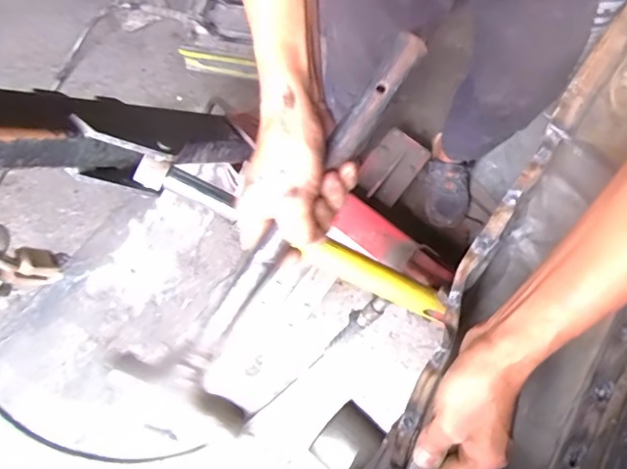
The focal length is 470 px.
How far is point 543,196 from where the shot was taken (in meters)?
0.525

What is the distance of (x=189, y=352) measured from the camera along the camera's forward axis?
37.4cm

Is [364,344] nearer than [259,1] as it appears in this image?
No

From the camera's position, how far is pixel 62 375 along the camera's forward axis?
109.4 cm

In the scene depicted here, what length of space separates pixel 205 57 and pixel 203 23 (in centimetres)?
10.3

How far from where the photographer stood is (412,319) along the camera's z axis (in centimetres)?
115.3

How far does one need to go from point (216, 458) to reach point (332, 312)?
42.4 cm

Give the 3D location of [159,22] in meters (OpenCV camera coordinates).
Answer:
(-0.422, -0.581, 1.286)

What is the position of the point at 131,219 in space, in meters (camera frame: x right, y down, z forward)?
(-0.450, -0.037, 1.163)

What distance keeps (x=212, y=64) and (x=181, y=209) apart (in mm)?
381

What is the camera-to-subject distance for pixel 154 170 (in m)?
0.708

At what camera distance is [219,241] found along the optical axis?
1.174 m

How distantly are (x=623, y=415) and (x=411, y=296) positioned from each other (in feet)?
1.430

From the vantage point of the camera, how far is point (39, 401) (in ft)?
3.541

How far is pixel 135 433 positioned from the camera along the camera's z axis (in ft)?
3.599

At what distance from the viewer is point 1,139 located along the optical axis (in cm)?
53.4

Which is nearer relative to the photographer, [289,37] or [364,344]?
[289,37]

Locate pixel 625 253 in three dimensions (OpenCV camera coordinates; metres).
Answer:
(0.195, 0.012, 0.294)

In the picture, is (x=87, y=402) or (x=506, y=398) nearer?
(x=506, y=398)

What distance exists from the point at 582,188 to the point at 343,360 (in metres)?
0.767

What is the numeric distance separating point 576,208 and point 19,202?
4.038ft
